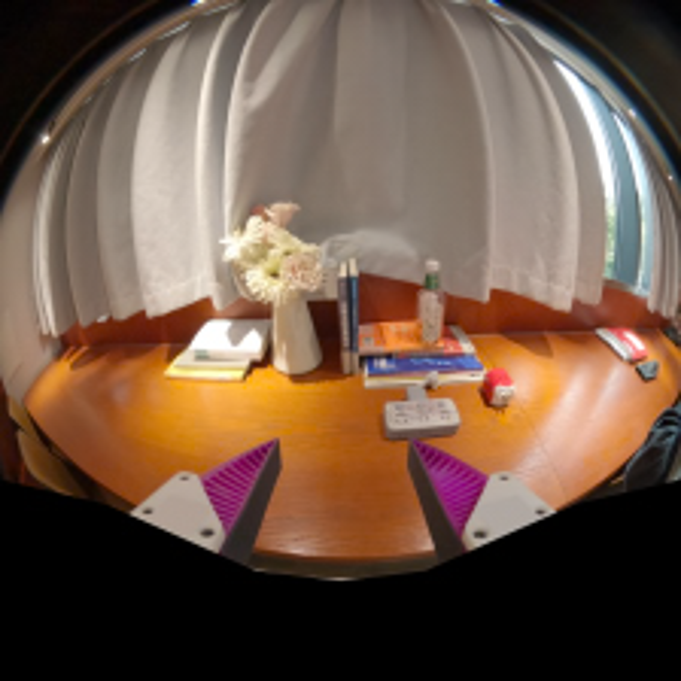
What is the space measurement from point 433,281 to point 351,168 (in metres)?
0.35

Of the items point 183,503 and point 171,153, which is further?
point 171,153

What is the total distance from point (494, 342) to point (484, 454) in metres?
0.43

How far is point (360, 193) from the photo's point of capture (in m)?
0.61

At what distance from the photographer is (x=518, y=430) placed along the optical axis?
0.42 meters

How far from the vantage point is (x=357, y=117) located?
478 mm

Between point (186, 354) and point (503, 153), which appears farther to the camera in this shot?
point (186, 354)

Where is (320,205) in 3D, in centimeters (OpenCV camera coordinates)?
(-5.3, -34.8, 62.6)

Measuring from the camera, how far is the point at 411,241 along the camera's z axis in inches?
25.58

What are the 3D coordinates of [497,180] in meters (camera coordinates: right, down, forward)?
(0.427, -0.435, 0.531)

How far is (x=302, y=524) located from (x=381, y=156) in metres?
0.78

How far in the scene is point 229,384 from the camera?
2.059 feet

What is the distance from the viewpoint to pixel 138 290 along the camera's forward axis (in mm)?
622

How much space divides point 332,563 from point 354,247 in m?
0.67

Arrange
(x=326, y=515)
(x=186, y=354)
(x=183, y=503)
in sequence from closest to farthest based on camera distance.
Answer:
(x=183, y=503)
(x=326, y=515)
(x=186, y=354)

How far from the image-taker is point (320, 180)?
0.59 m

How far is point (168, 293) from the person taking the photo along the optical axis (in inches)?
24.63

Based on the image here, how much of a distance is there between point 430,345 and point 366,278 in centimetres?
24.5

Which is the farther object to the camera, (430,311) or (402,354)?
(402,354)

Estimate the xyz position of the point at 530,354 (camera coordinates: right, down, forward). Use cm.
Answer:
(56.2, 4.3, 64.0)

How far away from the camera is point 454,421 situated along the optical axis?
1.433 feet

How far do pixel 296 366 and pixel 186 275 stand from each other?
0.42 metres

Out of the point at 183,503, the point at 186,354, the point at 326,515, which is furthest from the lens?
the point at 186,354
